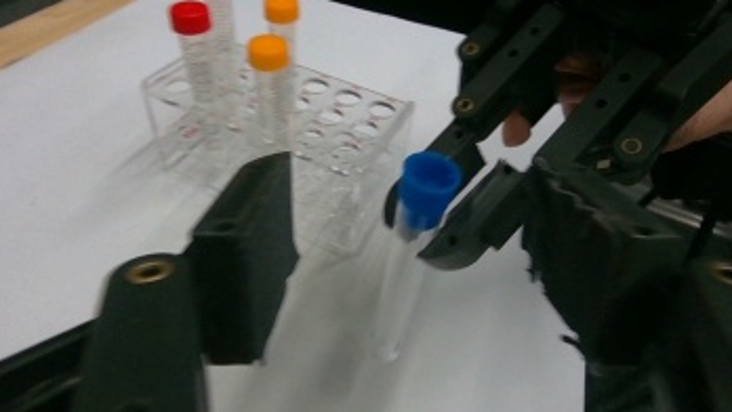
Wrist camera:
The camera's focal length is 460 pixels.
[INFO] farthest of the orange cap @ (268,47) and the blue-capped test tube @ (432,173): orange cap
